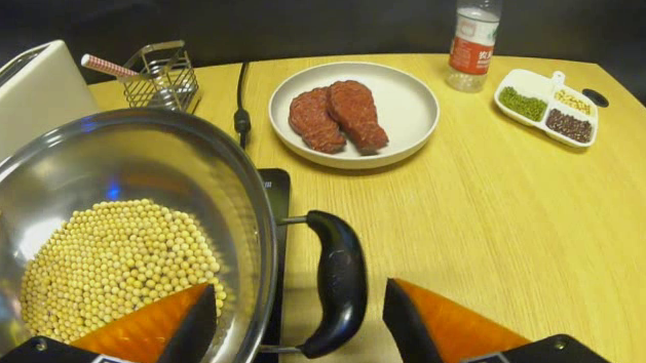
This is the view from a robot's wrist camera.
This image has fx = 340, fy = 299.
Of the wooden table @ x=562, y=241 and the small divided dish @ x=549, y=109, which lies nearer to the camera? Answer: wooden table
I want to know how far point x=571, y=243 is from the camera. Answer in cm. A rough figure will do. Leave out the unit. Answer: 26
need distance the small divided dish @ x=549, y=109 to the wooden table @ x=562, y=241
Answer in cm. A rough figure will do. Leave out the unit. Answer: 23
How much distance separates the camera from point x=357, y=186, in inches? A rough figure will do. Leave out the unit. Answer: 13
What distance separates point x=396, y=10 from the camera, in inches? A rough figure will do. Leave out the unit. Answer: 19
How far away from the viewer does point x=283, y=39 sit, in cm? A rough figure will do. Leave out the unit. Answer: 51
